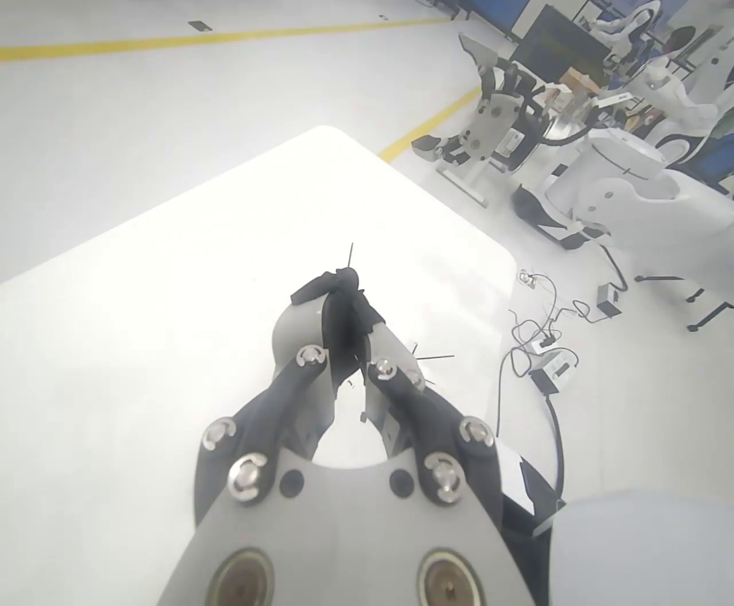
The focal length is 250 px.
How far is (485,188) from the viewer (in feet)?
7.180

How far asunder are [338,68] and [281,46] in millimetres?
482

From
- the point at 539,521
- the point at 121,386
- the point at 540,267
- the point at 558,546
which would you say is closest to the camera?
the point at 121,386

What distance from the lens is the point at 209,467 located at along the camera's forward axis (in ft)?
0.210

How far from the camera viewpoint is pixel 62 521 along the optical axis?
0.222 m

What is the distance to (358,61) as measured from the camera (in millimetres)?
2432

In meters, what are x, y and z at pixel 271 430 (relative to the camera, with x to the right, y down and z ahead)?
(-0.022, 0.035, 0.069)

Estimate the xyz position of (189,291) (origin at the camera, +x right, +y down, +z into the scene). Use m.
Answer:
(-0.222, -0.013, 0.347)

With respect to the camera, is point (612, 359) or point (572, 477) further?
point (612, 359)

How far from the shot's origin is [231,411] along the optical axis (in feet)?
0.982

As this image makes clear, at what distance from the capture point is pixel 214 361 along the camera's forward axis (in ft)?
1.043

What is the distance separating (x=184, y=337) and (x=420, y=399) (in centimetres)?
33.4

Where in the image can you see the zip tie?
(351, 256)

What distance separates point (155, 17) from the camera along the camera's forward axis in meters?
1.722

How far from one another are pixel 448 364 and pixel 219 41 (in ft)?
8.813

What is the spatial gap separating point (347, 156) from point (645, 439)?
2.068 metres

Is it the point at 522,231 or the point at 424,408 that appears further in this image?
the point at 522,231

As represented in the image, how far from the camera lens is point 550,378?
1.321 m
